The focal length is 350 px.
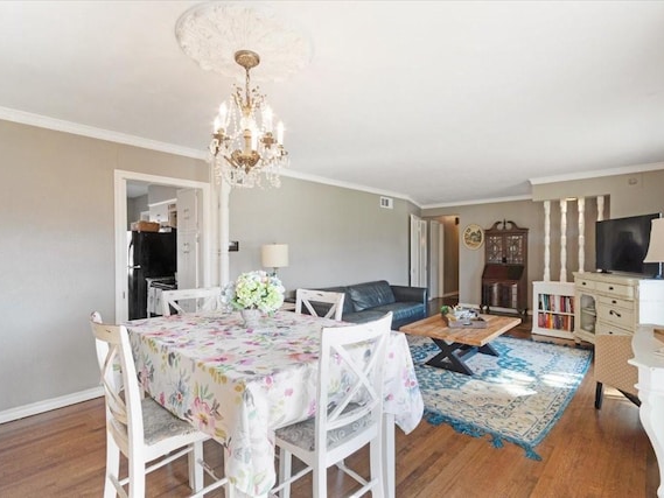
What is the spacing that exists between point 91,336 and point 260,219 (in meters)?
2.17

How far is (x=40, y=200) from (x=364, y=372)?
305cm

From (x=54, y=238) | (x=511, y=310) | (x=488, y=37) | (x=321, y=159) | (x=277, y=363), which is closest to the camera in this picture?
(x=277, y=363)

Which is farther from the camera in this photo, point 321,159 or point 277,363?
point 321,159

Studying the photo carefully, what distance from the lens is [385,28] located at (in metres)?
1.72

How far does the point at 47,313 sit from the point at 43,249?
537mm

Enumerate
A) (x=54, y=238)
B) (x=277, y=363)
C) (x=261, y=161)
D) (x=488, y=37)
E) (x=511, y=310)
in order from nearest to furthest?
(x=277, y=363)
(x=488, y=37)
(x=261, y=161)
(x=54, y=238)
(x=511, y=310)

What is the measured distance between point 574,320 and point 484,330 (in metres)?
2.15

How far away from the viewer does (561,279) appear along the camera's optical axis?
207 inches

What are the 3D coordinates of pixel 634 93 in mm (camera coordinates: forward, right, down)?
(2407, 2141, -1099)

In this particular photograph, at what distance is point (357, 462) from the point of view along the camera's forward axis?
2.19 metres

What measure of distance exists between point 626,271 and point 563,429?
8.62ft

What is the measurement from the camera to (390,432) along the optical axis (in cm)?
186

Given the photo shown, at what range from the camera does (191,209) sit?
402 cm

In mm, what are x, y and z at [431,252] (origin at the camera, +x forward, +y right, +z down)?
(8929, 2576, 90)

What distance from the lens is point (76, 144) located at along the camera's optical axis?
3.09 metres

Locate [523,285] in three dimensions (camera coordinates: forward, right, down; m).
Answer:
(6.61, 3.70, 0.70)

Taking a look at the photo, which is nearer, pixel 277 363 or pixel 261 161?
pixel 277 363

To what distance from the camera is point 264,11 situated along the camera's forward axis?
1.58m

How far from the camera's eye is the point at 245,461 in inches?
47.9

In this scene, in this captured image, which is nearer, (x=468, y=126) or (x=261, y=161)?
(x=261, y=161)

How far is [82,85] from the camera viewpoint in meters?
2.34

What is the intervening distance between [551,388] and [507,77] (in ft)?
9.13
